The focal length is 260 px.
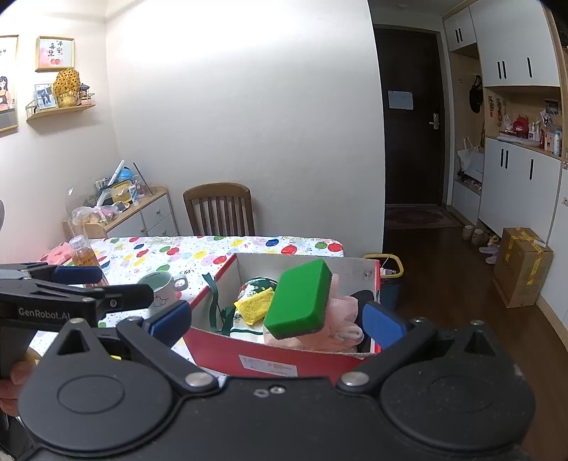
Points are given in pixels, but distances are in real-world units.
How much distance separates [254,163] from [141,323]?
1.390m

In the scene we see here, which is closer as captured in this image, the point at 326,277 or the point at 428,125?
the point at 326,277

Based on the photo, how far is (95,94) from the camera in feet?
3.823

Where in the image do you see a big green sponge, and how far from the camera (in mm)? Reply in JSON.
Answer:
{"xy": [300, 300], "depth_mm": 304}

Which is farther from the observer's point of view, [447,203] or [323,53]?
[447,203]

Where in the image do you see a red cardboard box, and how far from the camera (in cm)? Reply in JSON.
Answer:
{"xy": [277, 358], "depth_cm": 30.3}

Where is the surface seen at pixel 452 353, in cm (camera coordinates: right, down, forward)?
(5.2, 3.3, 6.1)

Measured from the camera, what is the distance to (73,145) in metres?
1.078

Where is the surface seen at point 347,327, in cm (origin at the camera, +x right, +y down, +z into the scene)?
(9.2, 11.4, 33.3)

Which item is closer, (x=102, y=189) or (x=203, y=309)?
(x=203, y=309)

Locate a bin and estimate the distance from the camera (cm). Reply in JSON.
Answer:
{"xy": [391, 273], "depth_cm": 139.6}

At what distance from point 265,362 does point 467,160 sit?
2.991 metres

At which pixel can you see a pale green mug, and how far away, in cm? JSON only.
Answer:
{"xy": [162, 289], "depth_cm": 49.1}

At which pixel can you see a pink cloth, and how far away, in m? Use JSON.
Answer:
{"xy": [346, 319], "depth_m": 0.332}

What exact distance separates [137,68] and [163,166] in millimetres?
687

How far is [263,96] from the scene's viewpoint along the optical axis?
1.221 m

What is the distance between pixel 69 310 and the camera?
0.336ft

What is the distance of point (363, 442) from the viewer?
0.037 m

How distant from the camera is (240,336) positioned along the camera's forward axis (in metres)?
0.364

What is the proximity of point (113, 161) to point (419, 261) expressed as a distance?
231.8 cm

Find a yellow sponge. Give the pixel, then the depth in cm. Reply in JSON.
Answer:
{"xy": [254, 307], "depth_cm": 40.0}

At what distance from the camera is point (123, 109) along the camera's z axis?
1323mm

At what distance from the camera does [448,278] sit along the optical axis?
1612 mm
